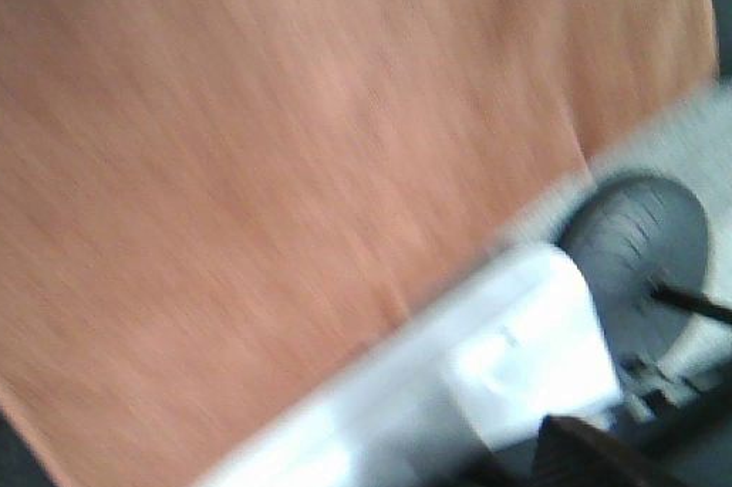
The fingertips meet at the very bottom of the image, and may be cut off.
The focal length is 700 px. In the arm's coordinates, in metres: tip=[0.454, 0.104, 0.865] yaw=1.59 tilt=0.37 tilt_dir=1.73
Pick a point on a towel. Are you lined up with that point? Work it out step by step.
Towel: pixel (206, 188)
Spot straight below the gripper: (129, 263)
Error right in the picture ≈ 0.027 m
Error up in the picture ≈ 0.024 m
Picture right, in the arm's axes = (cos(yaw), sin(yaw)) = (cos(1.59), sin(1.59)) = (-0.019, 1.000)
Picture up, in the arm's axes = (-sin(yaw), cos(yaw)) = (-1.000, -0.019)
Move = error right · picture right + error up · picture up = 0.027 · (-0.019, 1.000) + 0.024 · (-1.000, -0.019) = (-0.025, 0.027) m
Target = tip + move = (0.454, 0.104) + (-0.025, 0.027) = (0.429, 0.131) m
Distance to move = √((-0.025)² + 0.027²) = 0.037 m
Lined up (within 0.02 m)? 0.037 ≥ 0.02, so no
